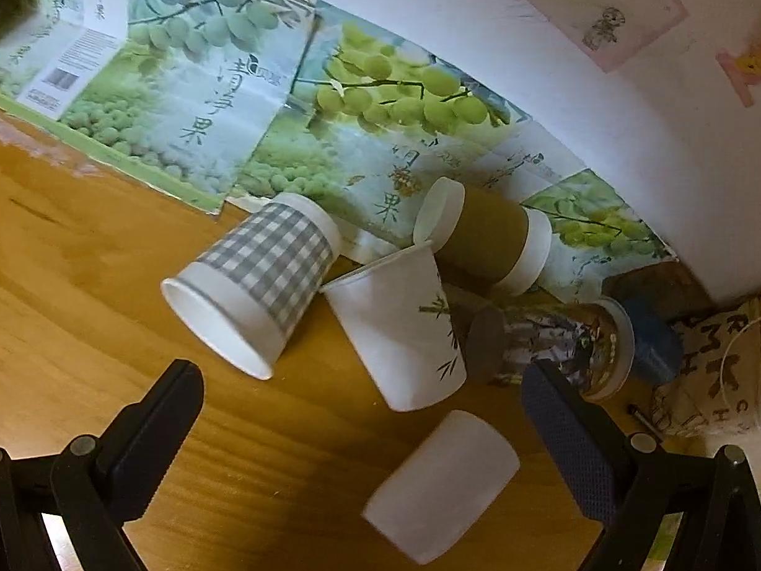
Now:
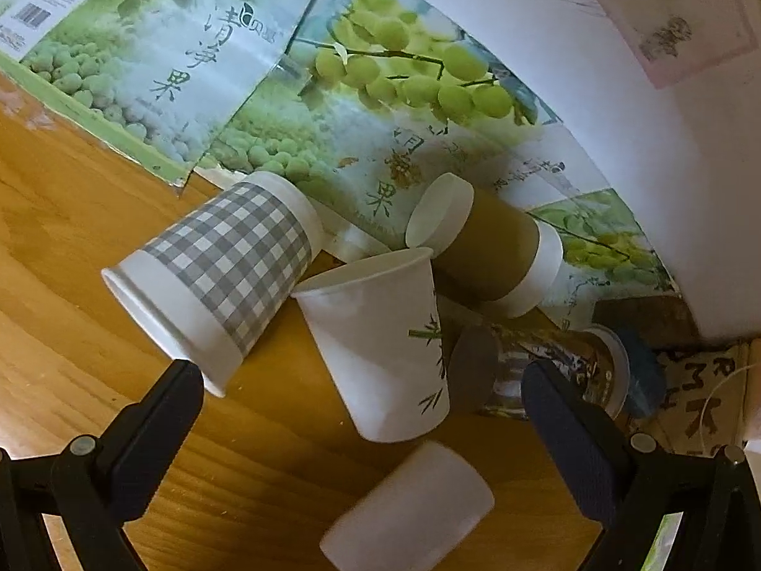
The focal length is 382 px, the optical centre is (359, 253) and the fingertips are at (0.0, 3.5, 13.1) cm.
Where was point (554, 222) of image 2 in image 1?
[546, 208]
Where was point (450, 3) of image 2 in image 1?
[419, 34]
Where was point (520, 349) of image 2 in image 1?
[524, 320]
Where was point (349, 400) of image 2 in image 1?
[378, 378]
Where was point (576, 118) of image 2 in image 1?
[544, 112]
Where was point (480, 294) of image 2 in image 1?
[488, 282]
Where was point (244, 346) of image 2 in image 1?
[285, 329]
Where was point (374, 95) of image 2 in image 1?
[371, 119]
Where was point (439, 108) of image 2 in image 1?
[427, 123]
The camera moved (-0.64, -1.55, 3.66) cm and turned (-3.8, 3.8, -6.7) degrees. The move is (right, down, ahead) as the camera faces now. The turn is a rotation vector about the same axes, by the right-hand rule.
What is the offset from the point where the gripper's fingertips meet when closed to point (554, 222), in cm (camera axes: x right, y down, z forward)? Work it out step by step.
Match in image 1: (546, 208)
Lens distortion: noticeable, but triangulation still works here
With the camera's turn undone = (546, 208) rotated by (3.8, -3.8, 6.7) degrees = (522, 204)
Disparity in x = 522 - 554 = -32 px
Pixels from centre = 522 - 359 = 163 px
Depth = (focal length × move right - pixels from centre × move ahead) / disparity = (382 × (-0.64) - 163 × 3.66) / (-32) = (-244.48 - 596.58) / (-32) = -841.06 / (-32) = 26.3 cm
Right of the camera ≈ 14.9 cm
Down from the camera ≈ -2.4 cm
From the fingertips = (right, down, depth) - fingertips = (14.9, -2.4, 26.3) - (0.0, 3.5, 13.1) = (14.9, -5.9, 13.2) cm
Would closing now pinch that exact spot? no
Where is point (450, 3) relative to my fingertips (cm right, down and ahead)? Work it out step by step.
Match in image 1: (419, 34)
Lens distortion: too large to triangulate
Estimated depth ≈ 15.2 cm
Right of the camera ≈ 4.4 cm
Down from the camera ≈ -12.1 cm
From the fingertips = (right, down, depth) - fingertips = (4.4, -12.1, 15.2) - (0.0, 3.5, 13.1) = (4.4, -15.6, 2.1) cm
Would closing now pinch that exact spot? no
